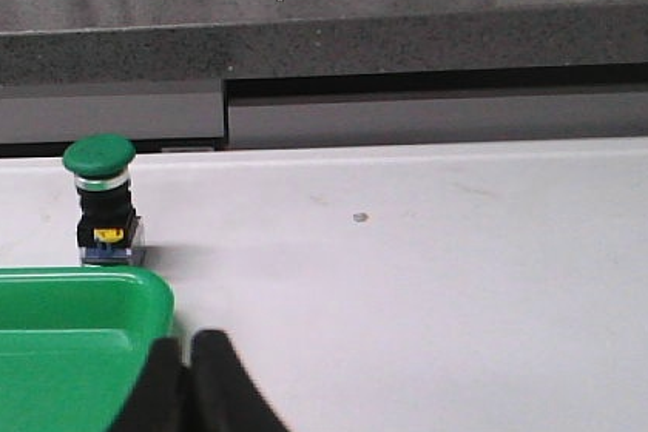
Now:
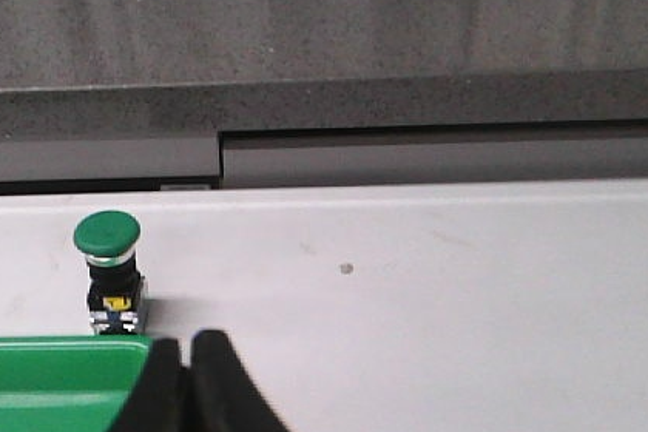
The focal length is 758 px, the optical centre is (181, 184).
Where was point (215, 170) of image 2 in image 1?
[219, 131]
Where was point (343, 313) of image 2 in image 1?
[357, 257]
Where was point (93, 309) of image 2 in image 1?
[83, 243]
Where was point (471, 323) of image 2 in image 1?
[500, 265]
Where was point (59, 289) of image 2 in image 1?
[49, 237]
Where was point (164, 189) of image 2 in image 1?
[165, 151]
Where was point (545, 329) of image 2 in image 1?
[583, 270]
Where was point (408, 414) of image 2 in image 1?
[432, 350]
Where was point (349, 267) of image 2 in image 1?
[363, 216]
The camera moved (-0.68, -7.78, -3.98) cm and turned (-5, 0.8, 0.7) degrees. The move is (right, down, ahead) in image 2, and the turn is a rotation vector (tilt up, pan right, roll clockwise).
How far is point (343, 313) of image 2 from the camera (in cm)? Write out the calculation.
In image 1: (357, 257)
Lens distortion: small
Without the rotation = (357, 257) rotated by (5, -0.8, -0.7) degrees = (346, 188)
Disparity in y = 188 - 313 = -125 px
Pixels from centre = 188 - 184 = 4 px
Depth = (focal length * move down - pixels from centre * move ahead) / disparity = (758 * (-7.78) - 4 * (-3.98)) / (-125) = (-5897.24 - (-15.92)) / (-125) = -5881.32 / (-125) = 47.1 cm
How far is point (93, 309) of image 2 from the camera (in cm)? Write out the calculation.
In image 1: (83, 243)
Lens distortion: small
Without the rotation = (83, 243) rotated by (5, -0.8, -0.7) degrees = (73, 178)
Disparity in y = 178 - 309 = -131 px
Pixels from centre = 178 - 184 = -6 px
Depth = (focal length * move down - pixels from centre * move ahead) / disparity = (758 * (-7.78) - (-6) * (-3.98)) / (-131) = (-5897.24 - 23.88) / (-131) = -5921.12 / (-131) = 45.2 cm
